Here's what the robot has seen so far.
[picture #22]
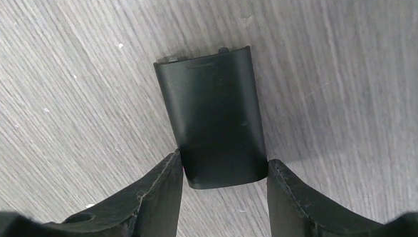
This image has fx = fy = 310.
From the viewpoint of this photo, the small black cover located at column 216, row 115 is 13.0 centimeters away.
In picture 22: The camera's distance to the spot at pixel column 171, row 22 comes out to 12.3 centimeters.
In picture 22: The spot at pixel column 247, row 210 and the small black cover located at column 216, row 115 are 7.0 centimeters apart.
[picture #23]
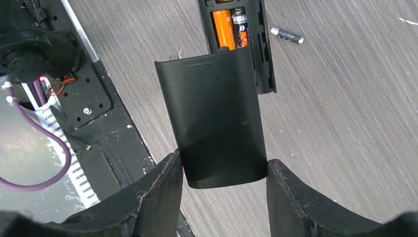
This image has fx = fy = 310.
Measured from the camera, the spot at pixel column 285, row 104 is 39.4 centimeters away.
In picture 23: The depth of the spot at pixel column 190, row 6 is 41.8 centimeters.
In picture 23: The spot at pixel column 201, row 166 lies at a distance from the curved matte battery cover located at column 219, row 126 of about 2.2 centimeters.
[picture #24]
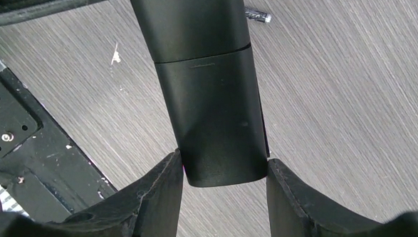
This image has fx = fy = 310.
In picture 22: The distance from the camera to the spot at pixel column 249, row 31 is 12.2 centimeters.
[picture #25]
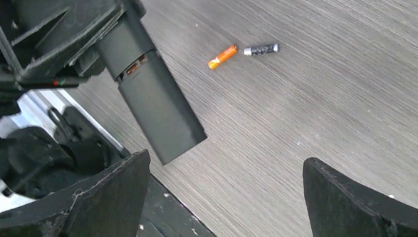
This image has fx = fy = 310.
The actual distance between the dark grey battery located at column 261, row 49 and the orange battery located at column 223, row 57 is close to 5.0 centimeters.
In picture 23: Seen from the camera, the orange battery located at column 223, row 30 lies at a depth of 17.6 centimeters.
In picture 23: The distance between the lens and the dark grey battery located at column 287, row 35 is 38.3 centimeters.
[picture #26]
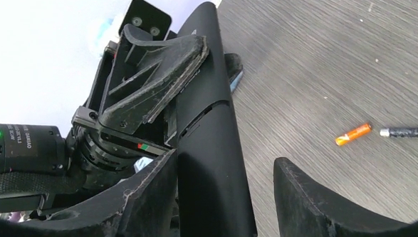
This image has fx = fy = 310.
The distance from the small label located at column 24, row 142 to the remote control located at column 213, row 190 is 18.8 centimeters.
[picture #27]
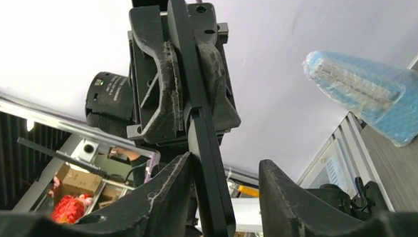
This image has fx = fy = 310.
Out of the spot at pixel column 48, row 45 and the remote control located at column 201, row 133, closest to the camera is the remote control located at column 201, row 133.
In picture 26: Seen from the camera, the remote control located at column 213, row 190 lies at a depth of 11.8 centimeters.
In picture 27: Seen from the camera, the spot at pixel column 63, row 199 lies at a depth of 387.5 centimeters.
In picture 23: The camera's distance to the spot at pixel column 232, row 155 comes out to 13.9 centimeters.
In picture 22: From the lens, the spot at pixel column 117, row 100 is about 14.1 centimeters away.
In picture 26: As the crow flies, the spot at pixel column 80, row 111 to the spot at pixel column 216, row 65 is 9.5 centimeters.
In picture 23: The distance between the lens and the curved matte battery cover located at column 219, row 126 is 13.5 centimeters.
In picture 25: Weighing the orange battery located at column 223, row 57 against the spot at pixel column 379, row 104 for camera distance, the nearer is the spot at pixel column 379, row 104.
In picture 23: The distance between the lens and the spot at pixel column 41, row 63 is 35.5 centimeters.
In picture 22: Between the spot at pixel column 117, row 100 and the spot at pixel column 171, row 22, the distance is 4.4 centimeters.
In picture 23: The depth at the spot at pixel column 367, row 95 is 37.1 centimeters.
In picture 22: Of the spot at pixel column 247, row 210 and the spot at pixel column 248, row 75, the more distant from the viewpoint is the spot at pixel column 247, row 210.
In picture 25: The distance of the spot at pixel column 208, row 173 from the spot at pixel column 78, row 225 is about 34.3 centimeters.
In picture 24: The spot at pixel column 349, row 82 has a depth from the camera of 32.8 centimeters.
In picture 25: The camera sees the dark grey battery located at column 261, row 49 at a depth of 36.8 centimeters.
